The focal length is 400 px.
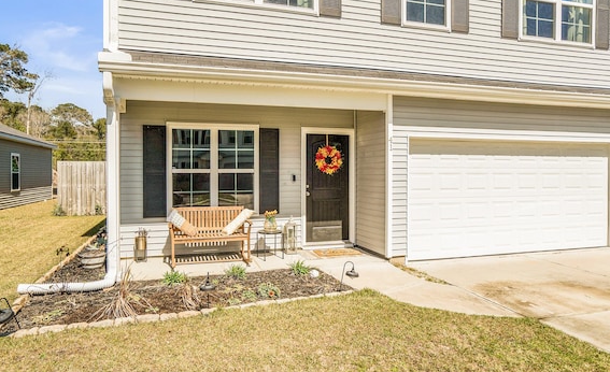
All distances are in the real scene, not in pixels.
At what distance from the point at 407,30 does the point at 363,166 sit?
237 centimetres

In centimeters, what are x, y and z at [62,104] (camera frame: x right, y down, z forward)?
(-2025, -680, 3307)

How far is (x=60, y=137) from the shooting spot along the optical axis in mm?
28663

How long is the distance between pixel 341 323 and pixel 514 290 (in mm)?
2498

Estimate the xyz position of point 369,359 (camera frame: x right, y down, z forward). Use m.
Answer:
(0.50, 1.35, 3.13)

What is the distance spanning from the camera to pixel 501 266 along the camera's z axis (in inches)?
245

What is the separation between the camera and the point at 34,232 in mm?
9195

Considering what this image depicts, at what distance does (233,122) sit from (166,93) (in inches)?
63.3

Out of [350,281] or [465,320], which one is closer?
[465,320]

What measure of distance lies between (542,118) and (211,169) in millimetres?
5805

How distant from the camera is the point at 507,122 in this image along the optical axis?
6.80 metres

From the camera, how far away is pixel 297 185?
7.15 metres

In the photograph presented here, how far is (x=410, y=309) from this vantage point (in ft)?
13.8

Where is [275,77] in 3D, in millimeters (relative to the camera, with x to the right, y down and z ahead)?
(-397, -1475, 5412)

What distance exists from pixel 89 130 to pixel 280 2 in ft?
107

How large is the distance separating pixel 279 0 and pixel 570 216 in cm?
650

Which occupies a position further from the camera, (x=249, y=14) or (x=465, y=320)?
(x=249, y=14)

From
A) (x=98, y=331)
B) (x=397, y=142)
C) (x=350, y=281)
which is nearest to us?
(x=98, y=331)

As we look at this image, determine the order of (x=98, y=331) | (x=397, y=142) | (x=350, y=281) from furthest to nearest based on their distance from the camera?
(x=397, y=142), (x=350, y=281), (x=98, y=331)

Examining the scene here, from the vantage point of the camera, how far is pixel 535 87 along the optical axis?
6986mm

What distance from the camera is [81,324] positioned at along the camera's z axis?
12.0 ft

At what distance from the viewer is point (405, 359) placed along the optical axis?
10.3 feet

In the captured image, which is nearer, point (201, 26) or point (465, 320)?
point (465, 320)
